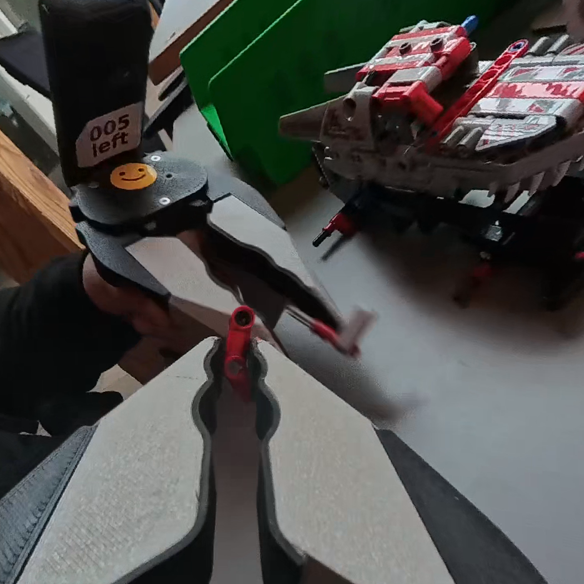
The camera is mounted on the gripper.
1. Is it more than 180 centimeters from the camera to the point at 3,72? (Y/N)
Y
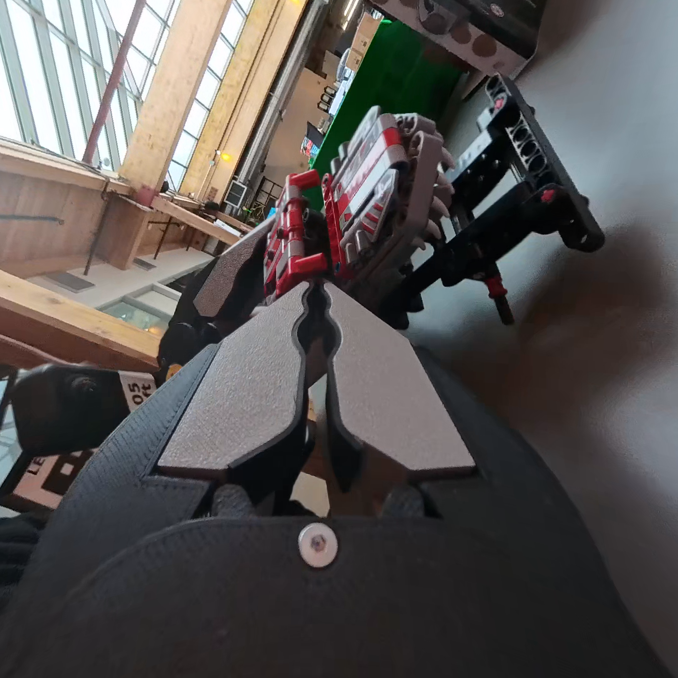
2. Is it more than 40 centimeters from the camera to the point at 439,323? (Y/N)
N
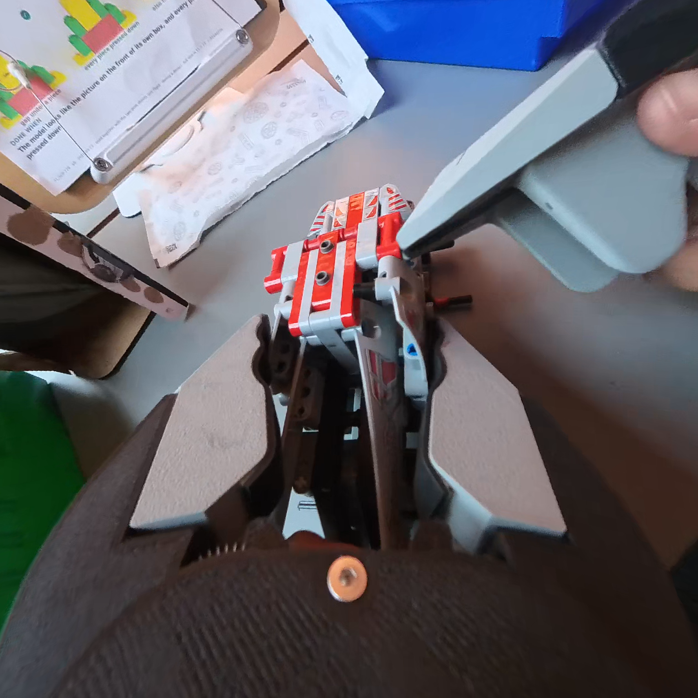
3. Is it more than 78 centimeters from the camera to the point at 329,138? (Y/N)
N
